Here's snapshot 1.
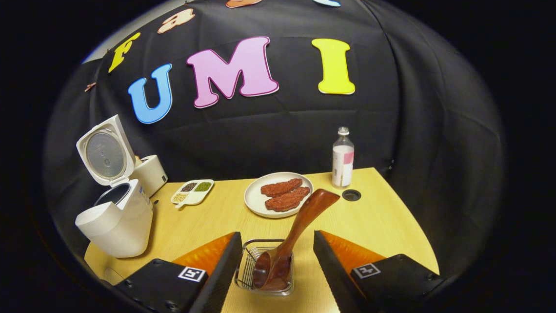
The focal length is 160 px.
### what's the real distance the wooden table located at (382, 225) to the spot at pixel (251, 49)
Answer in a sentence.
My estimate is 75.3 centimeters.

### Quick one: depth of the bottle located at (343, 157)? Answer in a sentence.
It's roughly 37.8 centimeters from the lens.

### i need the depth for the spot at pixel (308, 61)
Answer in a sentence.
The camera is 48.4 centimeters from the spot at pixel (308, 61).

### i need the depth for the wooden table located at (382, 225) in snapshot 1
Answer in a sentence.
It's 26.3 centimeters away.

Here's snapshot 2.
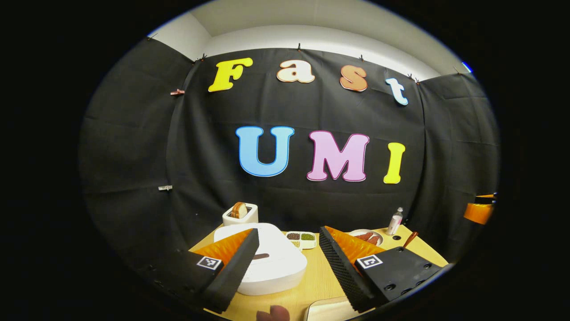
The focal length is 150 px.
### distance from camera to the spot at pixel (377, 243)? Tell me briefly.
51.8 centimeters.

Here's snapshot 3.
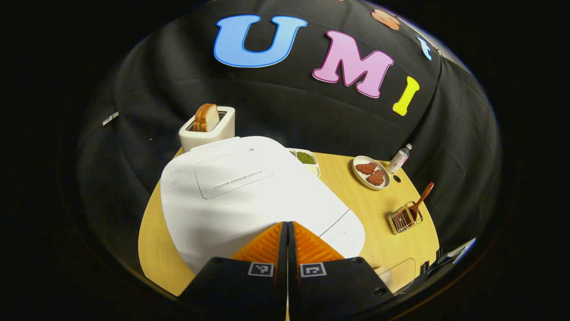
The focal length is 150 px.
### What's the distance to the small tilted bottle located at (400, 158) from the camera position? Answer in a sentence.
The small tilted bottle located at (400, 158) sits about 56.2 centimeters away.

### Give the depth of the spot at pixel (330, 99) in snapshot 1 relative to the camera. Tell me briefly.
Looks like 54.6 centimeters.

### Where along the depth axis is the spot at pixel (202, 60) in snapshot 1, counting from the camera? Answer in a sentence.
The depth is 47.1 centimeters.

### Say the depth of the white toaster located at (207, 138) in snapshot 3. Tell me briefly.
28.2 centimeters, roughly.

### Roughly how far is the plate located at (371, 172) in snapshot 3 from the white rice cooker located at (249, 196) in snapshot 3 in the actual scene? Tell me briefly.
~61.0 centimeters

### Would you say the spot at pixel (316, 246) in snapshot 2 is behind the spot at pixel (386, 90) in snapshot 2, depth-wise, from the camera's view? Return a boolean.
False

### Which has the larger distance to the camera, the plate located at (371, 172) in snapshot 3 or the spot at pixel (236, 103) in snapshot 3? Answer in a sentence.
The plate located at (371, 172) in snapshot 3 is further away.

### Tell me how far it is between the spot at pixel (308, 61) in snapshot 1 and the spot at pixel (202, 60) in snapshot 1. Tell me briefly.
Straight line: 42.2 centimeters.

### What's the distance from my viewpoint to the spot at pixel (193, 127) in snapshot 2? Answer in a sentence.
The spot at pixel (193, 127) in snapshot 2 sits about 75.4 centimeters away.

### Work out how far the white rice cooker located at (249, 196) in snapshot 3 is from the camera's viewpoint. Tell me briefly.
About 16.6 centimeters from the camera.

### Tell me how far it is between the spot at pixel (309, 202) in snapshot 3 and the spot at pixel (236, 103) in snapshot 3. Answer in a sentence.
It comes to 47.5 centimeters.

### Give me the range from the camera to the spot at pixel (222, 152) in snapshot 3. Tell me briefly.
Estimated at 22.1 centimeters.

